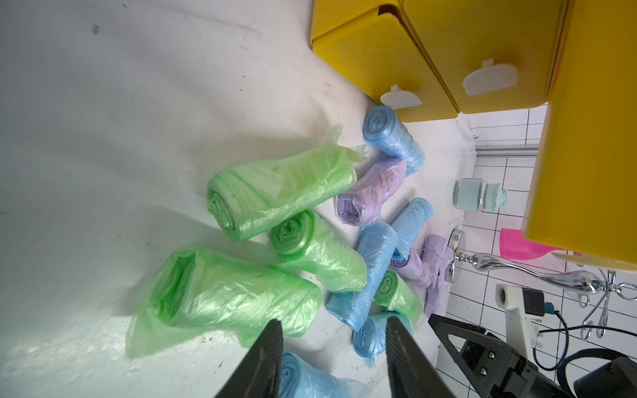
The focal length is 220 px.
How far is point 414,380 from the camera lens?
2.47 inches

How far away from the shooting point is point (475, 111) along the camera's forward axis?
9.71 inches

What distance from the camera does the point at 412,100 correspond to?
219 millimetres

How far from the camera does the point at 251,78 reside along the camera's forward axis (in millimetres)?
145

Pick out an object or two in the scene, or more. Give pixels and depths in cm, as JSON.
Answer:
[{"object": "green roll", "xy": [223, 297], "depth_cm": 11.6}, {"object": "blue roll", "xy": [303, 378], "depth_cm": 17.3}]

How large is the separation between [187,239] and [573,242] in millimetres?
174

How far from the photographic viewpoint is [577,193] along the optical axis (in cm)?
7.8

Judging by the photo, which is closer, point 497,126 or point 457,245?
point 457,245

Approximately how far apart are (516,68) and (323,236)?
17.7 centimetres

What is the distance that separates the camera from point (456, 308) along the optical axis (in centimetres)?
70.7

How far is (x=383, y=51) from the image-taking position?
0.16 meters

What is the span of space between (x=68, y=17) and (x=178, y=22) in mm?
40

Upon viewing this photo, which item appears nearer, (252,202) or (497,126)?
(252,202)

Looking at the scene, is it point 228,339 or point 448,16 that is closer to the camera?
point 448,16

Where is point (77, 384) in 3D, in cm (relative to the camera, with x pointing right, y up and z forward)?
(-11.3, -7.8, 10.0)

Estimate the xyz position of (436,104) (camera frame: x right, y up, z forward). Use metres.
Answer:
(0.117, 0.096, 0.243)

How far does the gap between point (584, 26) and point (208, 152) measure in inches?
6.85

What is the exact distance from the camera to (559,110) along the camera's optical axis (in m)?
0.08
